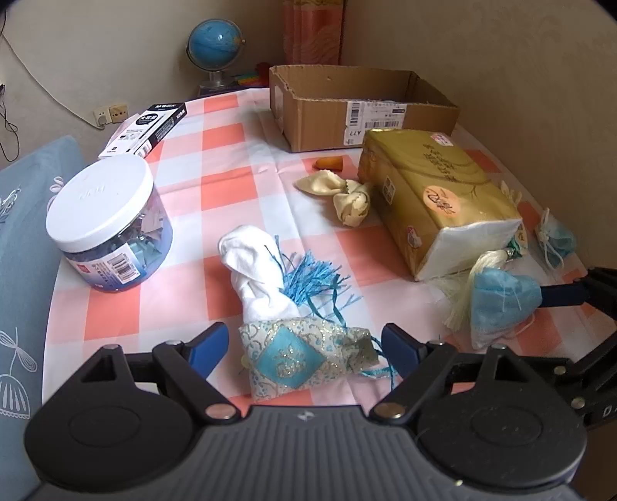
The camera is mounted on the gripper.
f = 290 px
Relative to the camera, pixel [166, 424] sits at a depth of 5.1 cm.
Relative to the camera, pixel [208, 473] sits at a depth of 4.0 cm.
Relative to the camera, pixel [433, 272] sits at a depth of 20.6 cm.
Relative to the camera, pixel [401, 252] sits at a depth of 22.2 cm.
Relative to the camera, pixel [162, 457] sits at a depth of 4.1 cm.
